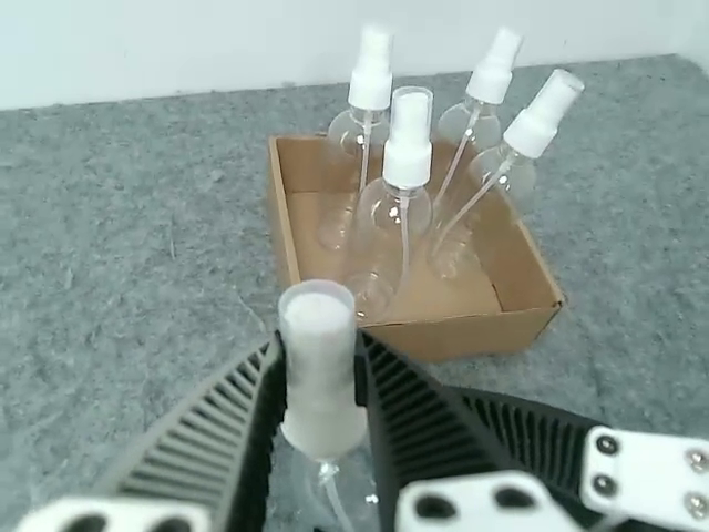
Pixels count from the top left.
Q1. How far is the surface at 538,61 from me, looking through this camera in inches? Round it. Don't use digits.
A1. twenty-three inches

Q2. The surface at 534,387 — depth in inches? Round it. Don't use digits.
A2. twelve inches

Q3. Would you say the surface at 255,476 lies more than 7 inches from where the camera is?
A3. no

